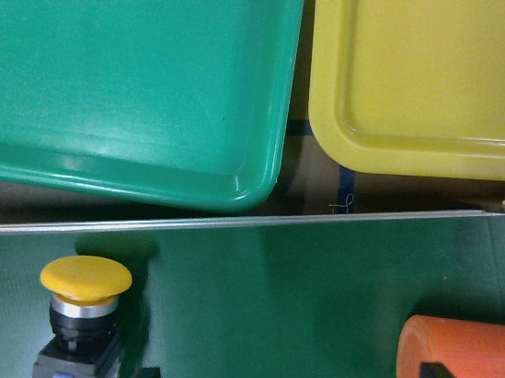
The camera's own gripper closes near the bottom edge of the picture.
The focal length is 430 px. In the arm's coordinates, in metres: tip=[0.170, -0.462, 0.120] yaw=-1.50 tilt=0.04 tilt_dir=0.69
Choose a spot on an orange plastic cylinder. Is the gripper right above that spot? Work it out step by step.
Orange plastic cylinder: pixel (499, 360)
Where the gripper would land: (282, 327)
Gap right in the image ≈ 0.096 m
Gap up in the image ≈ -0.011 m
Image right, in the arm's axes = (cos(yaw), sin(yaw)) = (cos(-1.50), sin(-1.50)) = (0.071, -0.997)
Image up, in the arm's axes = (-sin(yaw), cos(yaw)) = (0.997, 0.071)
Move = gap right * image right + gap up * image up = 0.096 * (0.071, -0.997) + (-0.011) * (0.997, 0.071) = (-0.004, -0.096) m
New position = tip + move = (0.170, -0.462) + (-0.004, -0.096) = (0.166, -0.558) m
Distance to move = sqrt((-0.004)^2 + (-0.096)^2) = 0.096 m
Lined up (within 0.02 m)? 0.096 >= 0.02, so no
